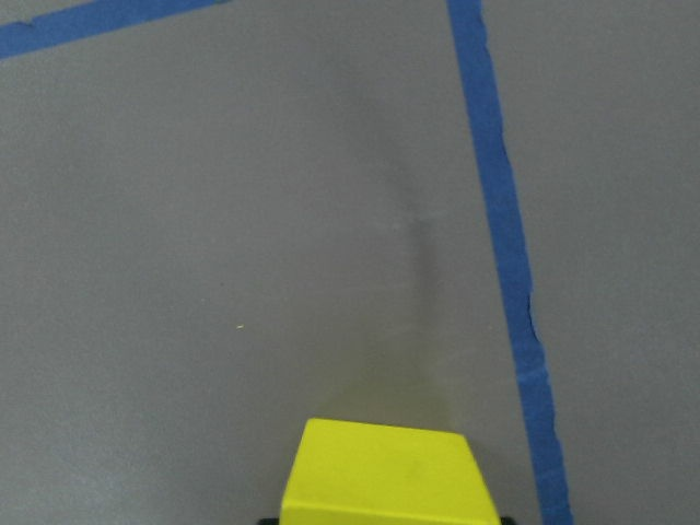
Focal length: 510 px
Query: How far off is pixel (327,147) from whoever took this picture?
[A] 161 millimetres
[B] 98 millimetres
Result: A
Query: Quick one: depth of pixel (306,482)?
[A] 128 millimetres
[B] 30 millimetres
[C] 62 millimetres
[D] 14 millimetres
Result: A
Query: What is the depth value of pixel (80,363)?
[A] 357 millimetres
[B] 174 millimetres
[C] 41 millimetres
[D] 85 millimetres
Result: B
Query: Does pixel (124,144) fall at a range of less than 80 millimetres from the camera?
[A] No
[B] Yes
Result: A
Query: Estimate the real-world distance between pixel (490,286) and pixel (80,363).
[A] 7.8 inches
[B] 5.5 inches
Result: B
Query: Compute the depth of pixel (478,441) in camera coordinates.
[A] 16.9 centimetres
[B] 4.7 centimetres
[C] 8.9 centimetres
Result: A
